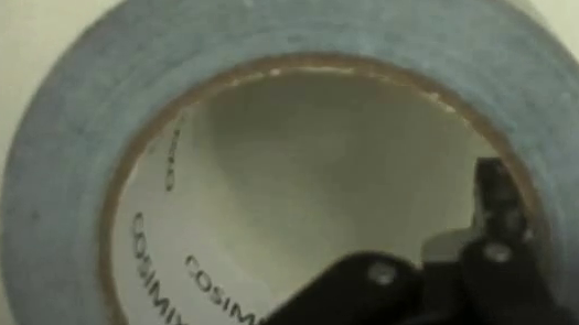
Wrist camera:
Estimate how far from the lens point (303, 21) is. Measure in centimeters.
13.2
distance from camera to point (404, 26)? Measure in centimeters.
13.1
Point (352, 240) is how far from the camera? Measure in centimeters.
22.6
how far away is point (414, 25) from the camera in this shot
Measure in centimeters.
13.0
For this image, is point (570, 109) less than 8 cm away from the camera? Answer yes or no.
No.
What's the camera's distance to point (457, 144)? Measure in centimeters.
21.1
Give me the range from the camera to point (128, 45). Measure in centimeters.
13.7
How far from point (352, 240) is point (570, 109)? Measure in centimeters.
10.3
